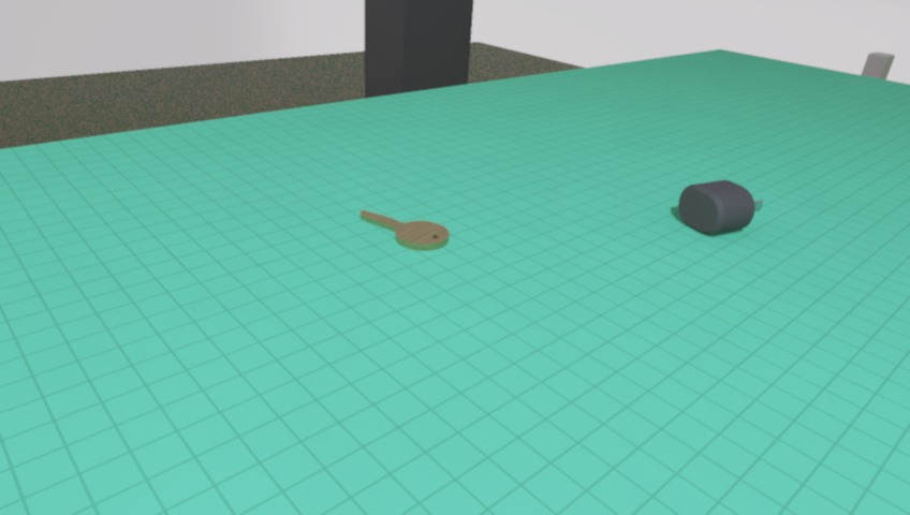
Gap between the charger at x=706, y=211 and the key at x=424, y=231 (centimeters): 13.4
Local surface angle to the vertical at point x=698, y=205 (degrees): 0
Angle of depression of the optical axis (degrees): 28
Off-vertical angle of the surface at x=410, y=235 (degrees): 90
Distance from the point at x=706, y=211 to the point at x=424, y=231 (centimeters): 15.1
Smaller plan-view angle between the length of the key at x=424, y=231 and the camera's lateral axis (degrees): 17
